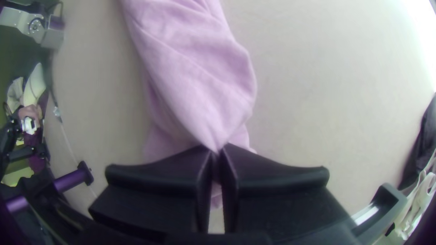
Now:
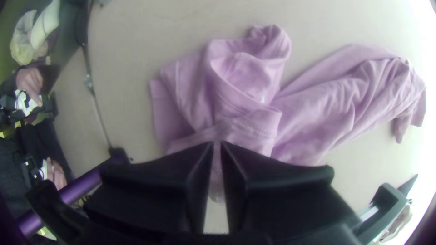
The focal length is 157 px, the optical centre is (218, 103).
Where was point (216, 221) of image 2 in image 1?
hidden
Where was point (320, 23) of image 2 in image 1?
out of view
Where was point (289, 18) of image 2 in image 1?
out of view
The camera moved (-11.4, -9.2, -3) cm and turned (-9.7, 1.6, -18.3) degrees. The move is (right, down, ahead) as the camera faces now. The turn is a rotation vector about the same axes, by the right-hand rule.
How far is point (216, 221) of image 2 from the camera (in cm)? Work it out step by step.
In image 1: hidden, so can't triangulate
Depth ≈ 22.4 cm
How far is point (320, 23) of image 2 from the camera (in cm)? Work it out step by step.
In image 1: out of view, so can't triangulate
Depth ≈ 14.1 cm
